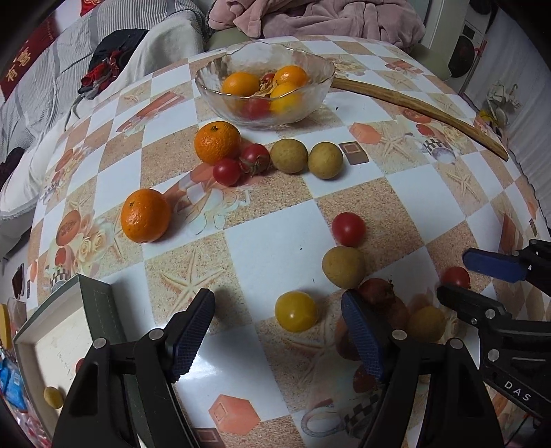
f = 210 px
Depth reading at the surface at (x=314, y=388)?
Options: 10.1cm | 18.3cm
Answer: 10.1cm
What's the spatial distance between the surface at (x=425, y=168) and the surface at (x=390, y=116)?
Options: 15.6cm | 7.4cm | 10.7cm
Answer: 7.4cm
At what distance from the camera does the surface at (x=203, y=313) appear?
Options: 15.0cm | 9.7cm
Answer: 9.7cm
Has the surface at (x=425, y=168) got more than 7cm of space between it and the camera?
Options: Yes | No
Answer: Yes
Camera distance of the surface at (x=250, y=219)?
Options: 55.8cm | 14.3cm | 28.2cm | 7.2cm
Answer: 14.3cm
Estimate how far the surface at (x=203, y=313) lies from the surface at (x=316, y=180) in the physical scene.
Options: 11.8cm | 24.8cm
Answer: 11.8cm
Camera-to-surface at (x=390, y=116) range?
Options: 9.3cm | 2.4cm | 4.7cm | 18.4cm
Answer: 18.4cm
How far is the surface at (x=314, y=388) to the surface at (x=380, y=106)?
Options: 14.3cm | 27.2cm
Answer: 27.2cm
